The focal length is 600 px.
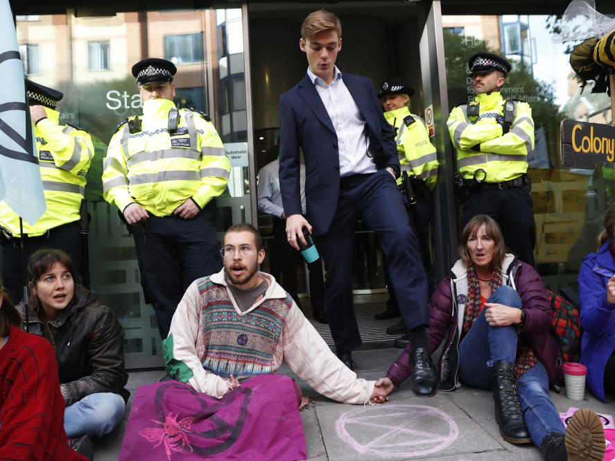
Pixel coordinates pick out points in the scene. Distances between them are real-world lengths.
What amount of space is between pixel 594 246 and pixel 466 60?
6.80ft

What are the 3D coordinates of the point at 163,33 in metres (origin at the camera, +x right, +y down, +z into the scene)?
(-1.18, -1.62, 4.91)

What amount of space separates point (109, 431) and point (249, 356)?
0.82 m

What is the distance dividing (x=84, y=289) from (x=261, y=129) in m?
4.98

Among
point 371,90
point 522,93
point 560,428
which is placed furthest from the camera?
point 522,93

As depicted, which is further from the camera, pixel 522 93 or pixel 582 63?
pixel 522 93

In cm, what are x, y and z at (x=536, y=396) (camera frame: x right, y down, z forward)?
(114, 83, 296)

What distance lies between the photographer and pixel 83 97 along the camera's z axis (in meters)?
4.87

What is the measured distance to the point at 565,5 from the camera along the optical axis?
5361 mm

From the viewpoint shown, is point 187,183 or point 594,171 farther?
point 594,171

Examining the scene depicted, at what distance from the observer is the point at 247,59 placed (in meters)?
4.87

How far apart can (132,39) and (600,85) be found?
354 centimetres

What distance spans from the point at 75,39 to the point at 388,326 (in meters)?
3.75

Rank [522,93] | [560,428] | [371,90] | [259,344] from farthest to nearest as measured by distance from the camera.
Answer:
[522,93]
[371,90]
[259,344]
[560,428]

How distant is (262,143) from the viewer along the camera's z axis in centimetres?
809

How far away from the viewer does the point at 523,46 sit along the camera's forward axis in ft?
17.4

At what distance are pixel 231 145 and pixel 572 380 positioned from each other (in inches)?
119

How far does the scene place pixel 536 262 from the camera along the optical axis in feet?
17.6

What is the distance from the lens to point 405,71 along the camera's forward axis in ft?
26.7

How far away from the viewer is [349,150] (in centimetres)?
377

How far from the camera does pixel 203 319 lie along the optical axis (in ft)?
10.9

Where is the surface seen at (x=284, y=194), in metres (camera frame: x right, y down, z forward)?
(-0.15, -0.23, 3.81)

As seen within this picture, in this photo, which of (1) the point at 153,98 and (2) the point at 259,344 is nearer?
(2) the point at 259,344
